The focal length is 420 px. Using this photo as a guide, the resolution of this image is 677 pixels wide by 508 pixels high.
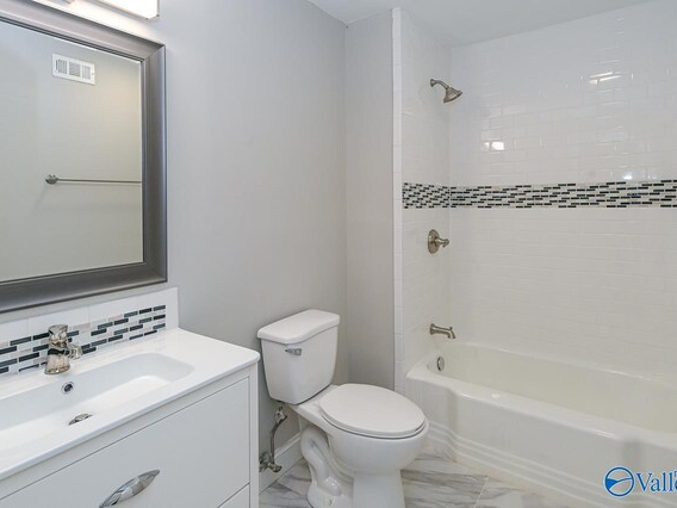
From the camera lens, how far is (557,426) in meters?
1.90

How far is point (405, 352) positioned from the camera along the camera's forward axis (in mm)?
2361

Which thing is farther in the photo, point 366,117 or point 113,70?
point 366,117

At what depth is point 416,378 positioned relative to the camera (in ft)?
7.63

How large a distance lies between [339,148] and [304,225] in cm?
55

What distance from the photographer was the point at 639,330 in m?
2.32

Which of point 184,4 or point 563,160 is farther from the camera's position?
point 563,160

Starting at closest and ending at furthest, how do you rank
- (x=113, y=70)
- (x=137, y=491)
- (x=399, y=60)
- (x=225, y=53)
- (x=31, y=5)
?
(x=137, y=491), (x=31, y=5), (x=113, y=70), (x=225, y=53), (x=399, y=60)

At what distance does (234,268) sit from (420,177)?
1.26 m

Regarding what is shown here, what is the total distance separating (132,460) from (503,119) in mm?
2644

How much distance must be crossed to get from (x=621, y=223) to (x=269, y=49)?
2.10 m

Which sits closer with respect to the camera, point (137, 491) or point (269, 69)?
point (137, 491)

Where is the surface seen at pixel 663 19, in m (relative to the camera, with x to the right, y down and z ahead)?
(1.68, -1.21, 2.15)

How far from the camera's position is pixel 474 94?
108 inches

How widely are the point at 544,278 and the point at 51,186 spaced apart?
2.55m

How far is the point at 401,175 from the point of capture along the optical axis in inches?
89.7

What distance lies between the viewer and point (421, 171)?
8.15 feet

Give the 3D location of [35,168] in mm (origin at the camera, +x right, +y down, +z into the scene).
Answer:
(-898, -252, 1232)

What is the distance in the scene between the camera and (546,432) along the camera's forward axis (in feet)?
6.36

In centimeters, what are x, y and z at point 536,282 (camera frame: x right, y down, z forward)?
(125, 18, 261)

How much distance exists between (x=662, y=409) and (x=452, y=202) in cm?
164

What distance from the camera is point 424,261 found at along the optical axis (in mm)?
2564

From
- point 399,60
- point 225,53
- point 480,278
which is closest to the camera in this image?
point 225,53
